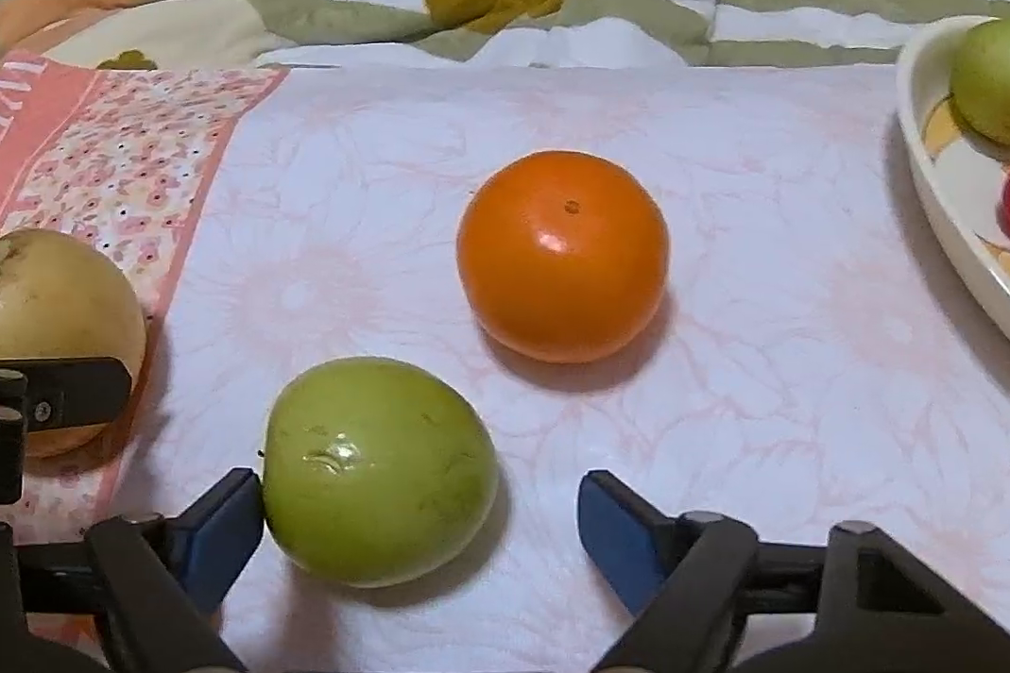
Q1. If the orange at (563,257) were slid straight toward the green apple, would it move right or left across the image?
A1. Left

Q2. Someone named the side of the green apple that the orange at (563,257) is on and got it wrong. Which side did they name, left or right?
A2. Left

